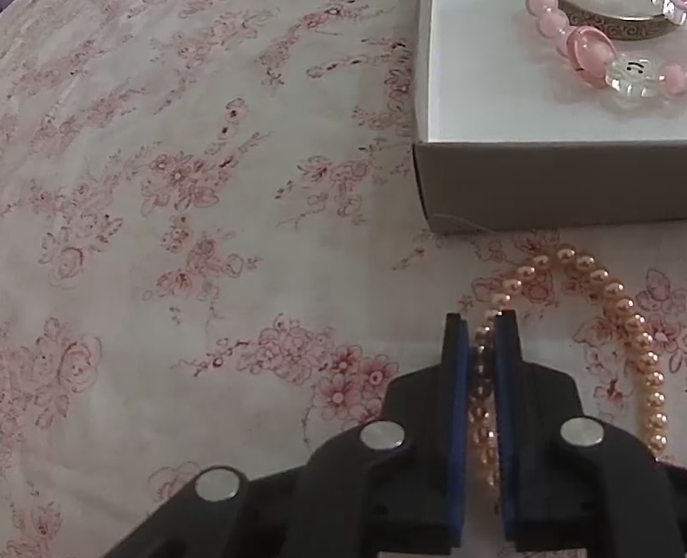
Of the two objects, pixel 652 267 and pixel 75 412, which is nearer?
pixel 652 267

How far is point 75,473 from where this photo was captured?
0.14m

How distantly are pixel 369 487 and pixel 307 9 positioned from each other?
0.734 ft

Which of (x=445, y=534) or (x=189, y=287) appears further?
(x=189, y=287)

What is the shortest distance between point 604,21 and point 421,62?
0.09 meters

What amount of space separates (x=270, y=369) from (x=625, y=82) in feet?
0.47

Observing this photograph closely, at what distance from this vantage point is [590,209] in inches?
4.98

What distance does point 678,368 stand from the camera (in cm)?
11.0

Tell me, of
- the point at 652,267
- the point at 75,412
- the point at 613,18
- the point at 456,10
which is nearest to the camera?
the point at 652,267

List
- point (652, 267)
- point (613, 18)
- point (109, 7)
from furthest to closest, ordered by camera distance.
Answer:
point (109, 7) → point (613, 18) → point (652, 267)

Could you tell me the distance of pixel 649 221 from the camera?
131mm

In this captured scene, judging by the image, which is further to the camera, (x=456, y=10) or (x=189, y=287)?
(x=456, y=10)

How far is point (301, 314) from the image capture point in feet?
0.47

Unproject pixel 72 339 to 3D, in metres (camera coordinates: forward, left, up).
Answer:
(0.160, 0.091, -0.022)

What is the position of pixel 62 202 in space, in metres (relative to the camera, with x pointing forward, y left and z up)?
(0.197, 0.118, 0.026)

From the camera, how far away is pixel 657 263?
12.4 cm

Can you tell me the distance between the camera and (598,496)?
0.202ft

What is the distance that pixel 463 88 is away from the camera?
6.84 inches

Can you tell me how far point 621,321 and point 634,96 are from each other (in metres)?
0.09

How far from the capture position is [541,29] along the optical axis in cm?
17.2

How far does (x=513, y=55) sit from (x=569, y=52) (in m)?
0.03

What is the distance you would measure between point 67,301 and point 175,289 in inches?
1.83

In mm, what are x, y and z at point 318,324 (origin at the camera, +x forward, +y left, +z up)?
(142, 7, -12)
